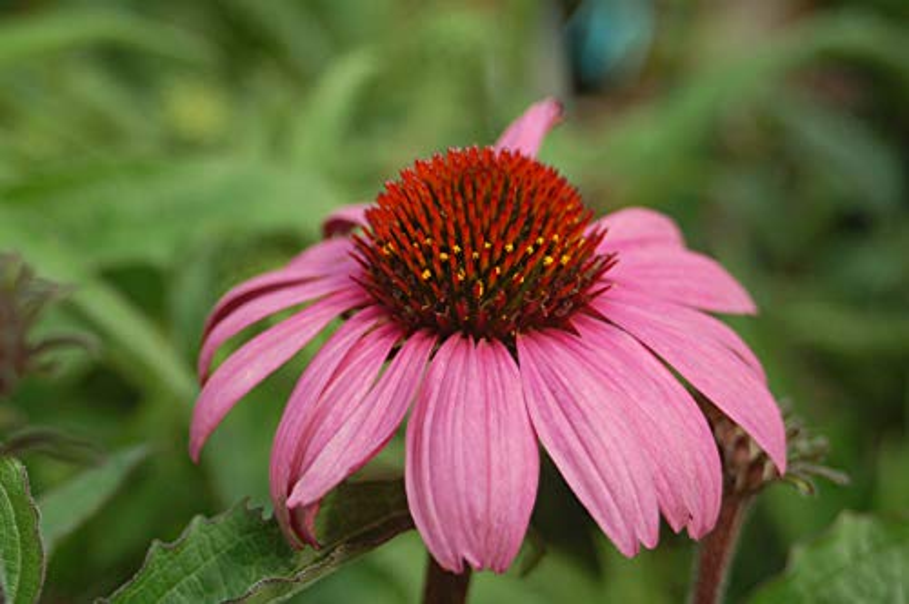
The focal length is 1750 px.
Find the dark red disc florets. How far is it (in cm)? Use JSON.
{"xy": [480, 246], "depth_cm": 25.4}
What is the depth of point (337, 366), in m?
0.24
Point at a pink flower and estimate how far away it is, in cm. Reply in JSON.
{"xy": [497, 357], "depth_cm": 23.6}
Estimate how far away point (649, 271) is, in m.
0.26
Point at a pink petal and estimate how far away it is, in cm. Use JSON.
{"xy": [471, 457], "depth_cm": 21.8}
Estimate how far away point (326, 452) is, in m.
0.22
